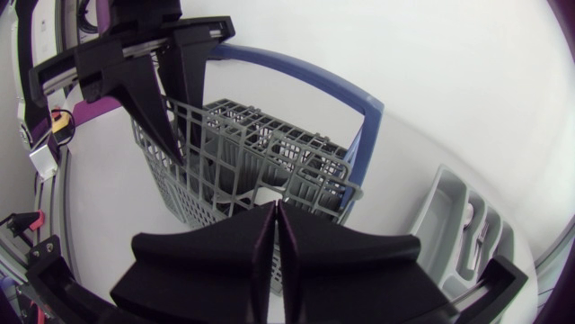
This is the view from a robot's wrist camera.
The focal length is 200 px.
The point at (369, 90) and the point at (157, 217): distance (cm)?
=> ~73.2 cm.
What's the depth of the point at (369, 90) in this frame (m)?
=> ~0.671 m.
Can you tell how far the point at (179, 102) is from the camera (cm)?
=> ~12.1 cm.
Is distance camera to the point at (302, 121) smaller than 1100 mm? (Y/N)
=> Y.
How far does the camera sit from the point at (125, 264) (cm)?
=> ~17.9 cm.
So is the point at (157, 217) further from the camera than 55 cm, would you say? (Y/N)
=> N.
